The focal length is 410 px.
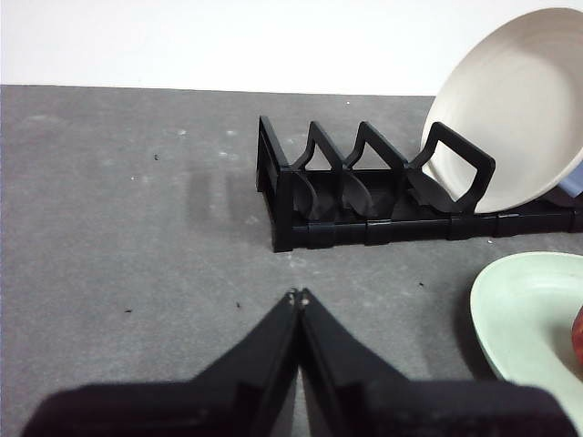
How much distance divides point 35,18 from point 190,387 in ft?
2.402

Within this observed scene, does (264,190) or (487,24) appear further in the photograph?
(487,24)

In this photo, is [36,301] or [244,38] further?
[244,38]

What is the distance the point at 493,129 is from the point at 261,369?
412mm

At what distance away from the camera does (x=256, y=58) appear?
0.699m

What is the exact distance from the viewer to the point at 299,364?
0.119 meters

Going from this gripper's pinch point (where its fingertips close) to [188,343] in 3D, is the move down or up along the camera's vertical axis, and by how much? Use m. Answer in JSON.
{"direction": "down", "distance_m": 0.048}

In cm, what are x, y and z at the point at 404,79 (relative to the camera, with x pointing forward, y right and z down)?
(77.6, 19.9, -26.1)

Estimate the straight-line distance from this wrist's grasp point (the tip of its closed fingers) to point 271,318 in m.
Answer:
0.019

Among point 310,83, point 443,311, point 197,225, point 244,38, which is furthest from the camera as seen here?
point 310,83

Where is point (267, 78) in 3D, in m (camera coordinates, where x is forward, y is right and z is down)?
(0.721, -0.054, -0.245)

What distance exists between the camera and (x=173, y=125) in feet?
1.831

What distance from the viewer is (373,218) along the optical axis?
367 mm

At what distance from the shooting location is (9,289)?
0.928ft

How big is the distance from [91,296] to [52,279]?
0.114ft

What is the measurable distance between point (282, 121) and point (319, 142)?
0.238 m

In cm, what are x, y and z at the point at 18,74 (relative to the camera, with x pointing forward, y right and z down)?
(63.7, -43.0, -22.3)

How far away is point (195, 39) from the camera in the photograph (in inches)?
26.10

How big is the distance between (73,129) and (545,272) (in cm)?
52.9

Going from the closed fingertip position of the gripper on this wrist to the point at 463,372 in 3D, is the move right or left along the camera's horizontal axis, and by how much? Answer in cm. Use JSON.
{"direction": "right", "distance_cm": 10.2}

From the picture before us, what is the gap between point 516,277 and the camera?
324 mm

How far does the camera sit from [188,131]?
1.788ft

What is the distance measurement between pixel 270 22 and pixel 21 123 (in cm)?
39.1

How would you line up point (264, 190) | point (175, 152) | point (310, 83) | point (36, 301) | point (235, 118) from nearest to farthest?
1. point (36, 301)
2. point (264, 190)
3. point (175, 152)
4. point (235, 118)
5. point (310, 83)

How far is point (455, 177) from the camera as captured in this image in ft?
1.446

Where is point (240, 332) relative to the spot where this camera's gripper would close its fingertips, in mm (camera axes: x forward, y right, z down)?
(147, -39, 45)

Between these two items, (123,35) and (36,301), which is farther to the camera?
(123,35)
